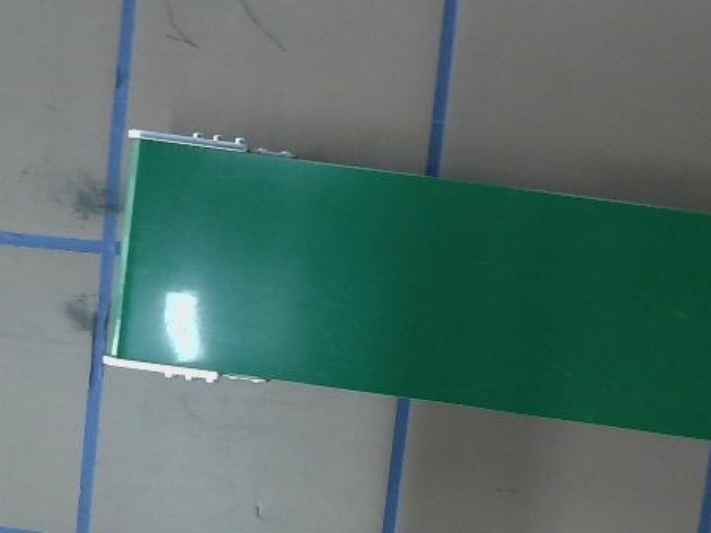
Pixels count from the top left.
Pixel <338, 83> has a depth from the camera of 55.7 centimetres.
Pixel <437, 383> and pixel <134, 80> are 32.2 centimetres apart.
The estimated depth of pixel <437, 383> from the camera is 48.7 centimetres.
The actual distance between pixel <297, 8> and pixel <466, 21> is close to 12.8 centimetres.
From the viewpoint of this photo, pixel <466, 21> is 55.7 centimetres away.
